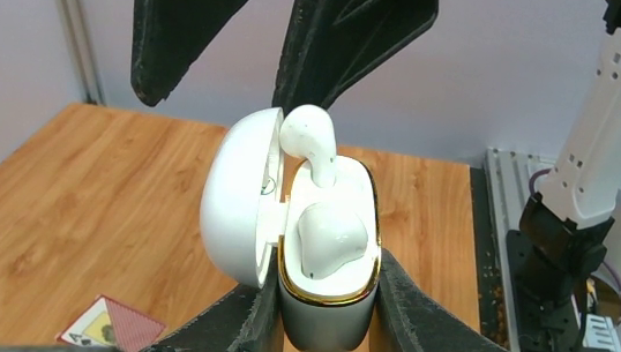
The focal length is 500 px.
The range from the camera to the spot at pixel (x=550, y=119) is 80.7 cm.
Measured from the camera, the spot at pixel (x=581, y=226) is 49.5 cm away.
From the lens, the spot at pixel (x=157, y=308) is about 57.0 cm away.
The scene depth at the spot at pixel (x=193, y=185) is 74.7 cm.
The depth of the spot at pixel (x=346, y=98) is 86.3 cm.
Relative to the camera, the spot at pixel (x=319, y=19) sits at a depth of 14.2 cm.
